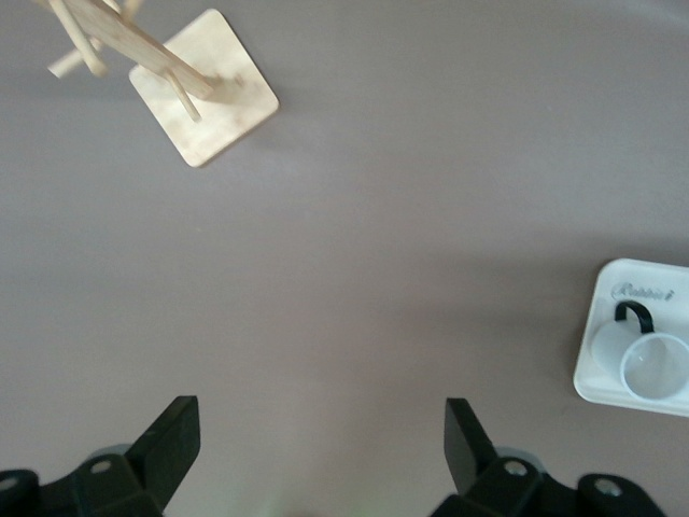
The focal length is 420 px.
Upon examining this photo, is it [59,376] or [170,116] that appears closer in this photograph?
[170,116]

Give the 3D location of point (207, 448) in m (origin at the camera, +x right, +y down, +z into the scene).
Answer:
(-0.232, 0.306, 0.683)

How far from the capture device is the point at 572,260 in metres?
0.610

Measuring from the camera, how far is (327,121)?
597mm

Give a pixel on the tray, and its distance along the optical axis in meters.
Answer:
(594, 377), 0.629 meters

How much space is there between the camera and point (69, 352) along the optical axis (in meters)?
0.669

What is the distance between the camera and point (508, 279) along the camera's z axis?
61.8 centimetres

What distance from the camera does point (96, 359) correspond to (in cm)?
66.8

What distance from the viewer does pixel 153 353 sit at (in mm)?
662

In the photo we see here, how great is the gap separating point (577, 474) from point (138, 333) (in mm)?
734

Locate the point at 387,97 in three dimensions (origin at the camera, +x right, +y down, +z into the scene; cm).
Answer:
(5.5, -23.4, 58.8)

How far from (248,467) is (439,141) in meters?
0.598

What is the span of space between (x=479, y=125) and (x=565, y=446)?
51.3cm

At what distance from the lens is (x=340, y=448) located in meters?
0.671

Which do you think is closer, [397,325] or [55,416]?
[397,325]

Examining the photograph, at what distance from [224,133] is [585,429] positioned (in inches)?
27.94

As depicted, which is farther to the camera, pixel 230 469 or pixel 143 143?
pixel 230 469

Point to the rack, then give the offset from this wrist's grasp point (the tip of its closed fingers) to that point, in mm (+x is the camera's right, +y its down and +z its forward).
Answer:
(206, 102), offset (-193, -292, 430)

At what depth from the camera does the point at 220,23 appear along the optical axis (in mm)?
578
